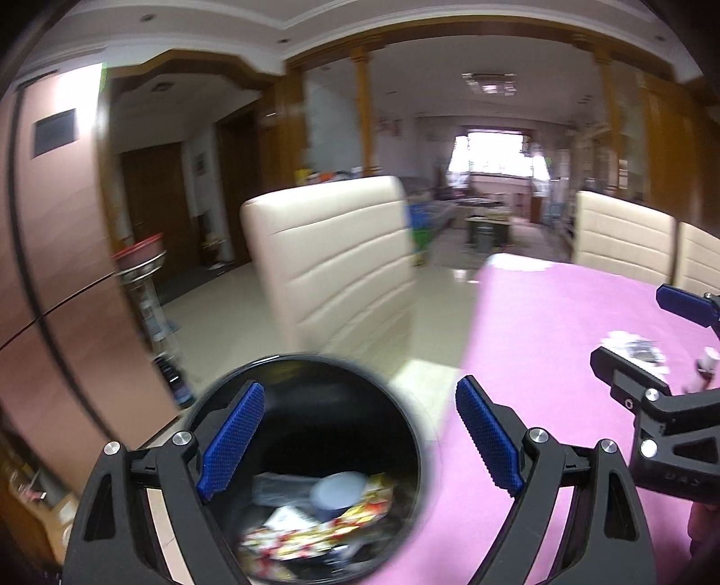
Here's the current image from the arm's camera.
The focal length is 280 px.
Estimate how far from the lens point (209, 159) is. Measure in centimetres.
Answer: About 288.2 centimetres from the camera.
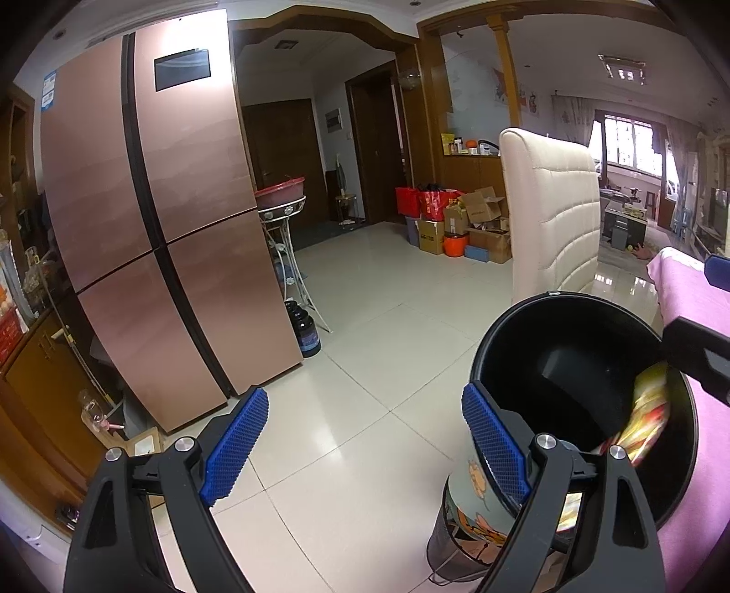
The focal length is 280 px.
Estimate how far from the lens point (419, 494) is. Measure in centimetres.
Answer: About 77.1 centimetres from the camera.
